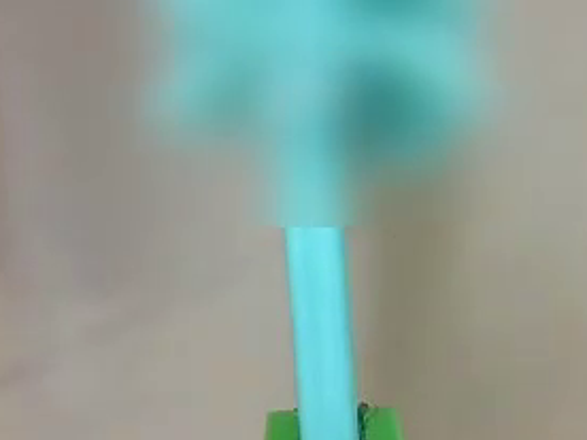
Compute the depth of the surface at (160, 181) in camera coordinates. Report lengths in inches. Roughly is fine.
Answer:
14 in, roughly.
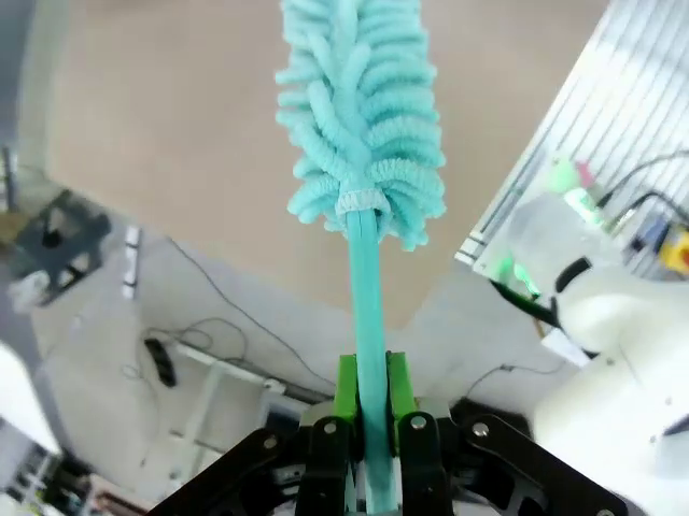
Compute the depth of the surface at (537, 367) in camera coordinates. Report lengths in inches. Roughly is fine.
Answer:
69 in, roughly.
